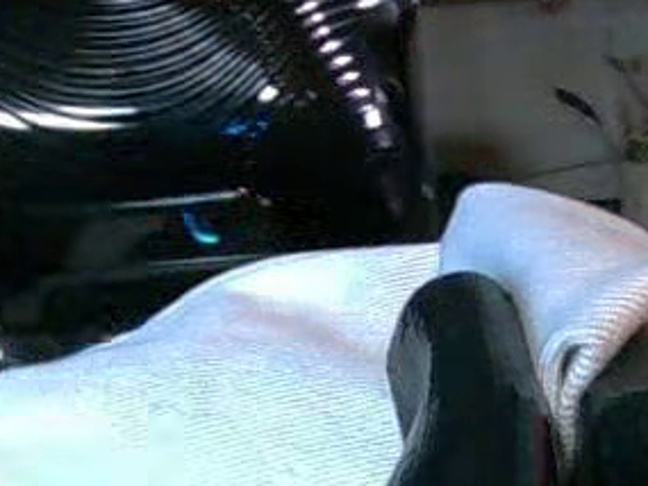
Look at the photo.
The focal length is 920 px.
In the real scene, point (196, 225) and point (505, 289) are separated by 0.683 m, point to point.
Point (176, 14) is farther from the camera than point (123, 457) by 0.609 m.
Point (380, 212) has a depth from the camera of 0.794 m.
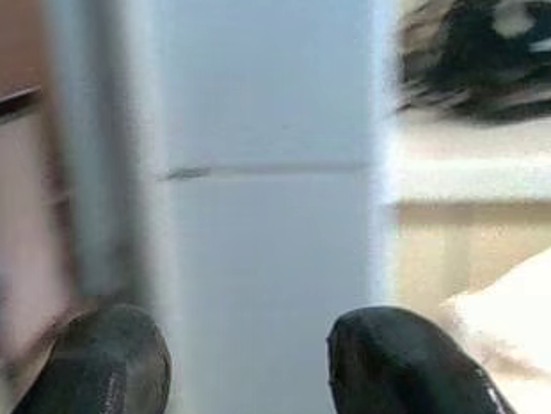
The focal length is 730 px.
In the real scene, point (427, 233) and point (123, 148) are separated by 0.325 m, point to point.
Point (151, 203) has a depth from the camera of 0.409 m.
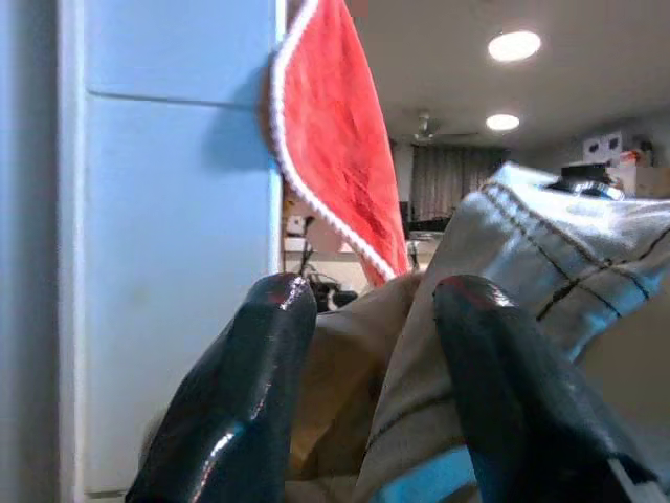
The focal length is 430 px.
In the real scene, point (179, 131) and point (201, 173) are separated by 0.034 m, point to point.
Point (598, 321) has a depth from the camera of 0.087 m.
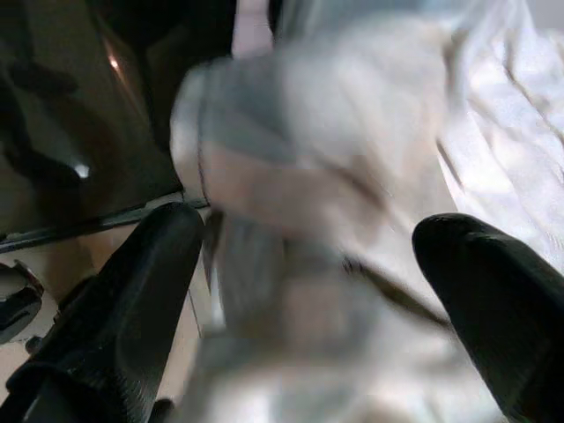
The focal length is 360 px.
In the real scene, point (439, 270) and point (517, 261) are separated by 0.025 m, point to point.
Point (556, 34) has a depth from the camera of 0.221 m.
